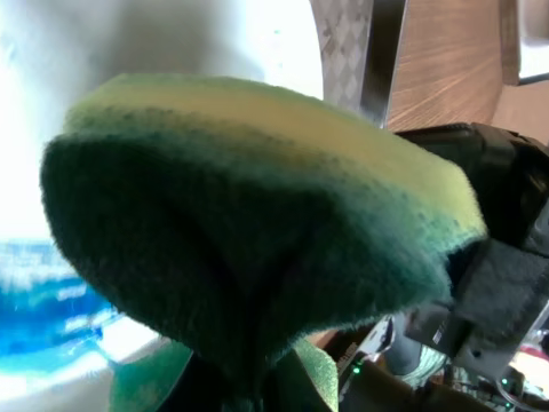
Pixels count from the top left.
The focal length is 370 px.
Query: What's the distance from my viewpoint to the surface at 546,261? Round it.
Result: 11 cm or so.
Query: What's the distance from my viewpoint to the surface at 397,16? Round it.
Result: 23 cm or so.
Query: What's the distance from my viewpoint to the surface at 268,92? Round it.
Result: 7 cm or so.
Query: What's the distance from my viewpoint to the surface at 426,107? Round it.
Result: 36 cm or so.
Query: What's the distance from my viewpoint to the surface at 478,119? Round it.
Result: 56 cm or so.
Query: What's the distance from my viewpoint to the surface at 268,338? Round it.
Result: 7 cm or so.
